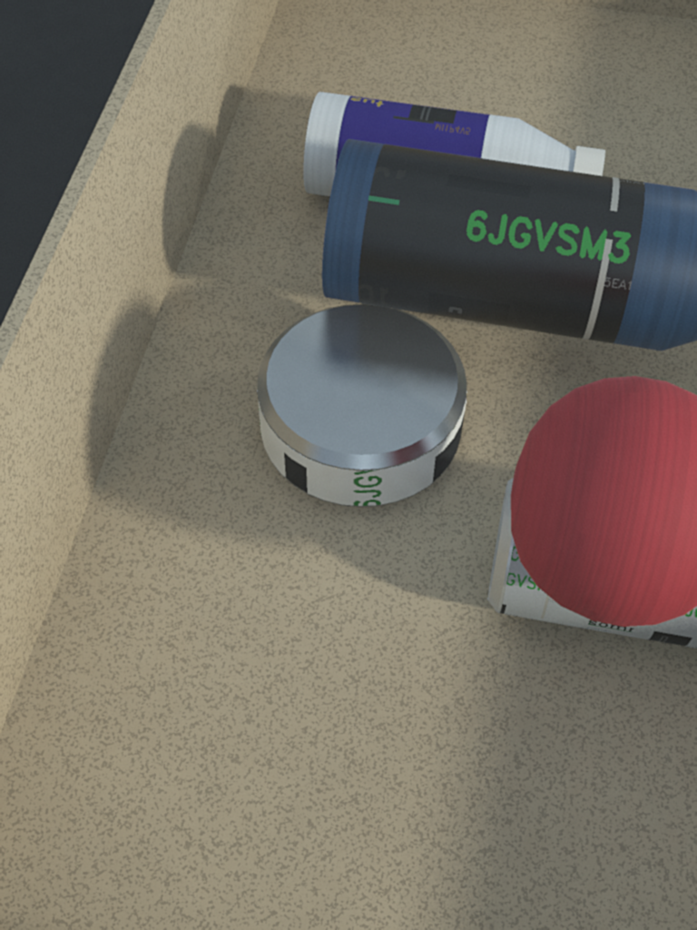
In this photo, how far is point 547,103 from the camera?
643mm

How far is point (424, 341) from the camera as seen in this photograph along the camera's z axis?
505mm

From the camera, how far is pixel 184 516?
498 mm

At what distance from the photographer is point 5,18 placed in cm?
68.6

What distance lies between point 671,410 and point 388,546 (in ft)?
0.51

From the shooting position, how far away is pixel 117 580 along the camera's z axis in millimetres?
481

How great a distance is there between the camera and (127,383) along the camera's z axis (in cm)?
52.8

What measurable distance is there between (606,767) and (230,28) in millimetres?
389

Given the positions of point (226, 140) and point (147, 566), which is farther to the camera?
point (226, 140)

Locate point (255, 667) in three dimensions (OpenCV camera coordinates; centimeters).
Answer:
(-3.5, 7.6, 46.0)

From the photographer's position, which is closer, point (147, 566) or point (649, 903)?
point (649, 903)

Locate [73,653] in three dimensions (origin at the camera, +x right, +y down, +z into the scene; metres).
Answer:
(-0.103, 0.071, 0.463)

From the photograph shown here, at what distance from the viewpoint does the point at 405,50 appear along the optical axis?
0.67 metres

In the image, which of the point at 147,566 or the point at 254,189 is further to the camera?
the point at 254,189

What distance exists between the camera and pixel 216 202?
23.63 inches

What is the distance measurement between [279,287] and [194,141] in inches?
3.07

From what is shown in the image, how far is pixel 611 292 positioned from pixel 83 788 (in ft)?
0.88
